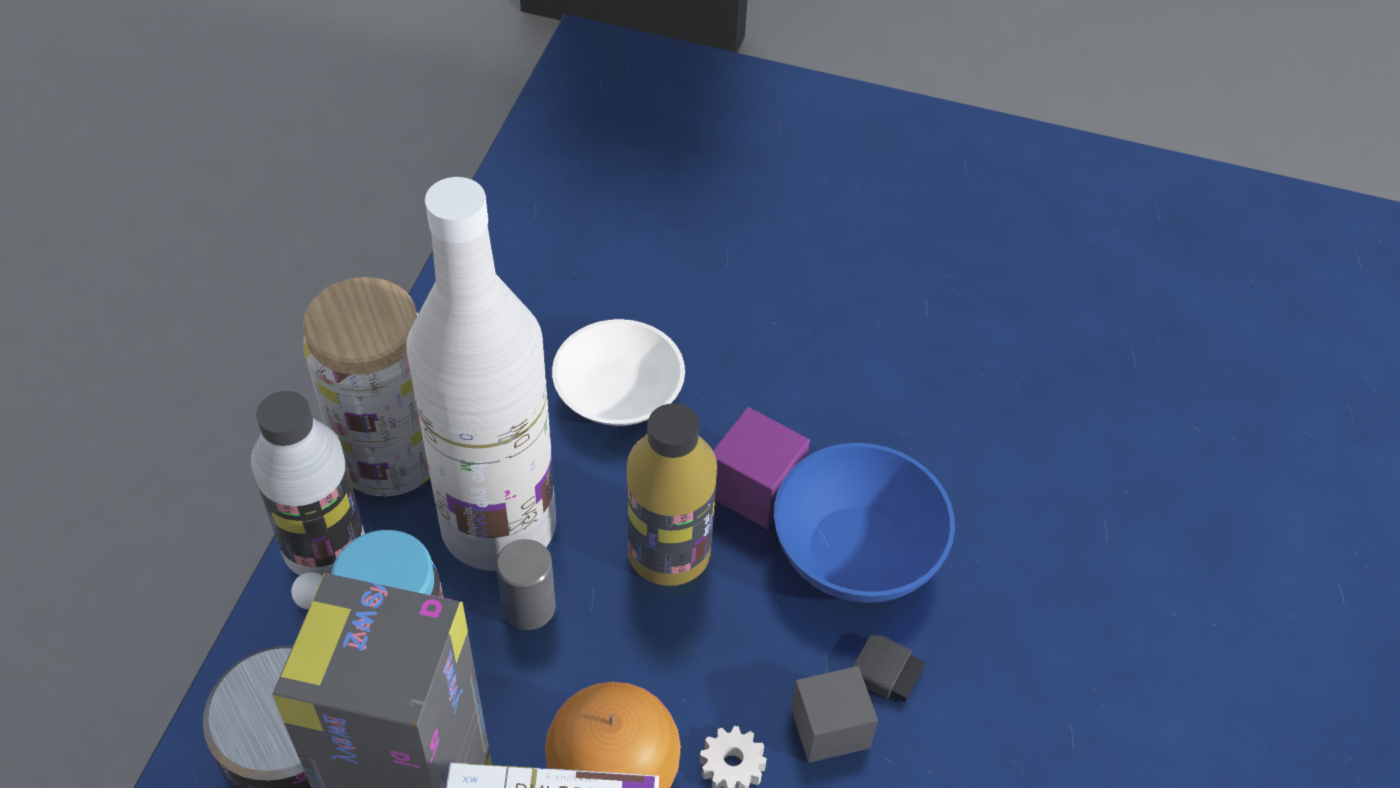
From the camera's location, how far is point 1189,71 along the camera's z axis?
2.217 m

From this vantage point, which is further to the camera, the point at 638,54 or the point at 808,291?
the point at 638,54

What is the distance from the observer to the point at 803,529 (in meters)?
1.003

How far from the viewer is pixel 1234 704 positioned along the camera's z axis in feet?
3.106

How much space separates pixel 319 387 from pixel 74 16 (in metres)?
1.537

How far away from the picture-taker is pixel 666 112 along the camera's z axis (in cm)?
125.2

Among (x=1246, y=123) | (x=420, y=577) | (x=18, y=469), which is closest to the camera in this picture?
(x=420, y=577)

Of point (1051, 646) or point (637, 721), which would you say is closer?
point (637, 721)

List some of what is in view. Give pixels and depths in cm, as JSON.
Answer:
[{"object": "bottle", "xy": [480, 389], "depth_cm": 83.7}, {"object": "bowl", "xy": [618, 371], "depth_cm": 108.3}]

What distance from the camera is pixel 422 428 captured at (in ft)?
2.945

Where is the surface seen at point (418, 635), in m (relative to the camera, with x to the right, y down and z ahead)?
(-0.135, 0.115, 0.733)

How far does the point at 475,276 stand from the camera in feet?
2.616

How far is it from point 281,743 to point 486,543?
0.564ft

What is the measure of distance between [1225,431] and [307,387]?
112.0cm

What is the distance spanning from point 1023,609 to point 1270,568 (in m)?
0.171

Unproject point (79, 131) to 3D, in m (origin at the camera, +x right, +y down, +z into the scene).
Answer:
(-0.837, -0.354, 2.068)

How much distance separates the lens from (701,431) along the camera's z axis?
105.9 centimetres

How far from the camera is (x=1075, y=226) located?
118.9 cm
